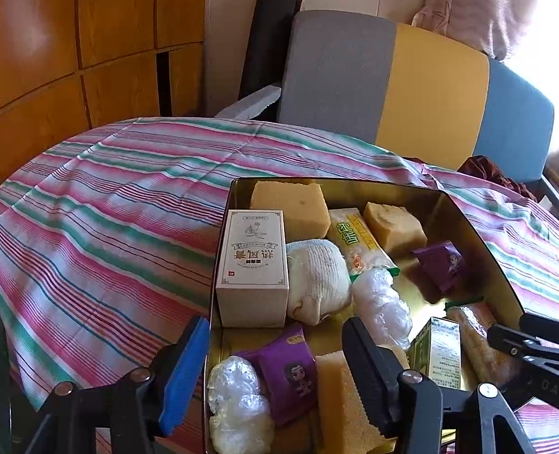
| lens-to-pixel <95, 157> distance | 17.5 inches. |
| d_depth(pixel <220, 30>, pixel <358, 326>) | 38.9 inches. |
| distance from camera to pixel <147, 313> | 8.5 inches. |
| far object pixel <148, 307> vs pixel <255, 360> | Pixel <148, 307>. |
